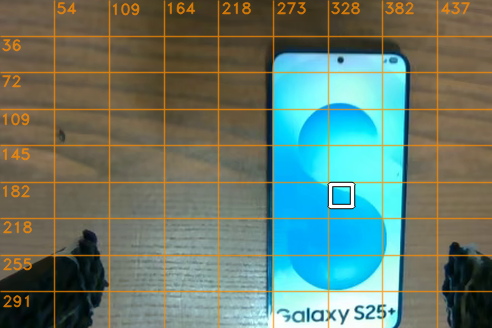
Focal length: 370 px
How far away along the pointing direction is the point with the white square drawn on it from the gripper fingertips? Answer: Approximately 9.1 cm
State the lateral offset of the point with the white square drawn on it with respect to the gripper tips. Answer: 3.5 cm right
